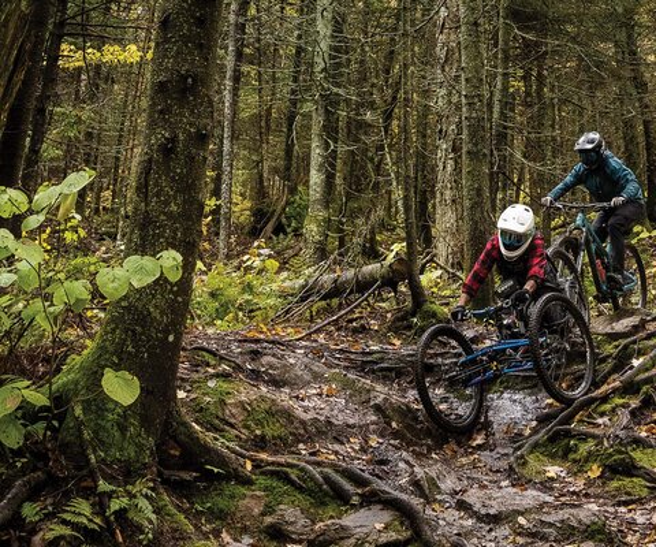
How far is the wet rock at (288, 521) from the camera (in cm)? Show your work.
Opposite edges: (262, 524), (313, 524)
Actual size ≈ 32.2 cm
Size in the image = 313 − 262 = 51 px
Focal length ≈ 660 px
Distance = focal length × actual size ÷ size in the image = 660 × 32.2 ÷ 51 = 416.7 cm
